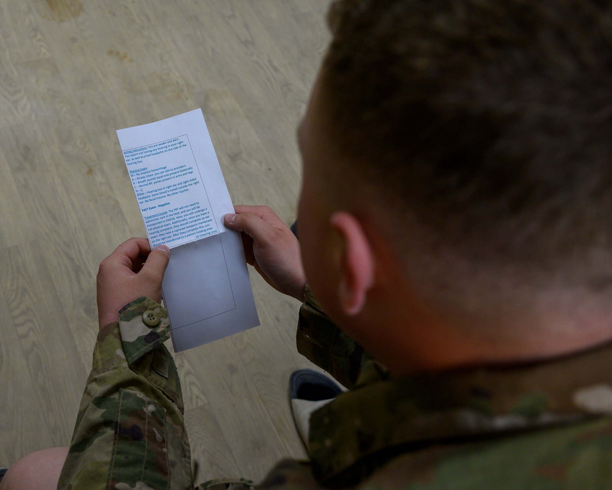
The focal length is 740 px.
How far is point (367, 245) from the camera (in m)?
0.605
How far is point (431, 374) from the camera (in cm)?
63.4
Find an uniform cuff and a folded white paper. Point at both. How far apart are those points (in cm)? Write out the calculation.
Uniform cuff: pixel (142, 327), depth ≈ 88.2 cm
Folded white paper: pixel (190, 228), depth ≈ 96.7 cm
Gap in the image plane ≈ 12.7 cm
Depth gap = 96.7 − 88.2 = 8.5 cm
Total distance = √(gap in the image plane² + depth gap²) = √(12.7² + 8.5²) = 15.3 cm
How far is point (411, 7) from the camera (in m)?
0.558
